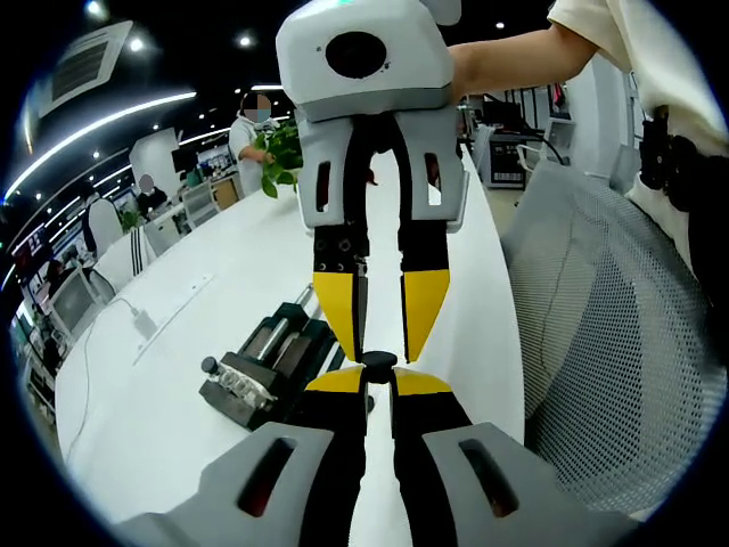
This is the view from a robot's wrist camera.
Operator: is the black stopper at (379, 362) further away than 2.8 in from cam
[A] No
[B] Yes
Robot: [B]
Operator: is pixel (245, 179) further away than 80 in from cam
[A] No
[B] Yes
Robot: [A]
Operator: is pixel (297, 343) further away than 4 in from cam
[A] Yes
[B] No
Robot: [A]
